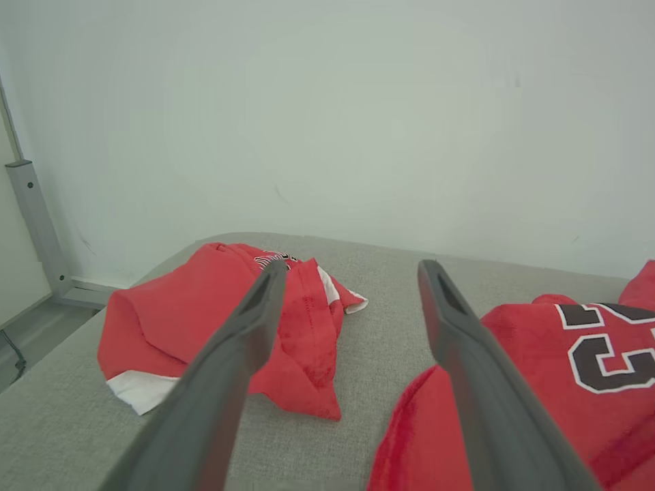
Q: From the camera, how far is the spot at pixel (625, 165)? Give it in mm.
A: 491
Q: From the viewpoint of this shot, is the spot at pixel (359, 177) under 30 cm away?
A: nope
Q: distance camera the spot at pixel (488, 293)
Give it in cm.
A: 34.8
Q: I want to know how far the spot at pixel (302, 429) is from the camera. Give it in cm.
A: 21.2
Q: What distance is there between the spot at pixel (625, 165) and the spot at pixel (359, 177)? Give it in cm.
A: 43.1
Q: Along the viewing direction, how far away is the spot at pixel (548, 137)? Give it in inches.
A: 19.5
